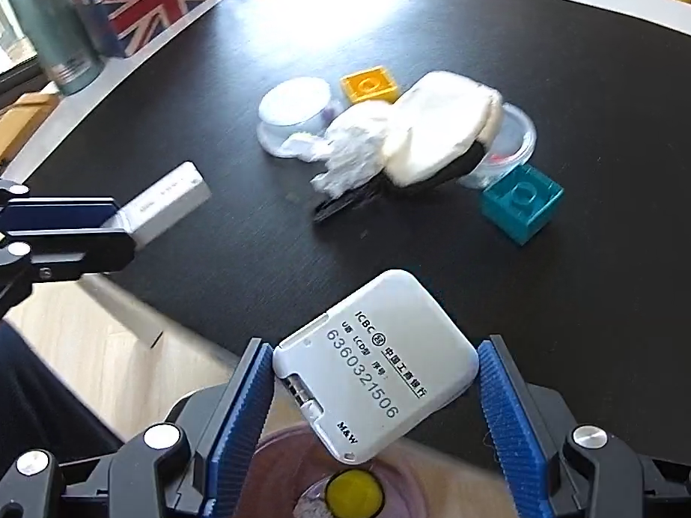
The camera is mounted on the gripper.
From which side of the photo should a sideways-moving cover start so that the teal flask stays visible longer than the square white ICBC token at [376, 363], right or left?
right

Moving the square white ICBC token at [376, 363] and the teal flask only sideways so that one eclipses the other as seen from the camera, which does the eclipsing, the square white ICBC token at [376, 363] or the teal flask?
the square white ICBC token

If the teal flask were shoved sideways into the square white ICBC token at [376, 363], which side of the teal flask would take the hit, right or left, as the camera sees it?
right

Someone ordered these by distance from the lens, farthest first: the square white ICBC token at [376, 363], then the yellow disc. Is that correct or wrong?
wrong

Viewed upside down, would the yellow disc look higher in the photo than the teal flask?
yes

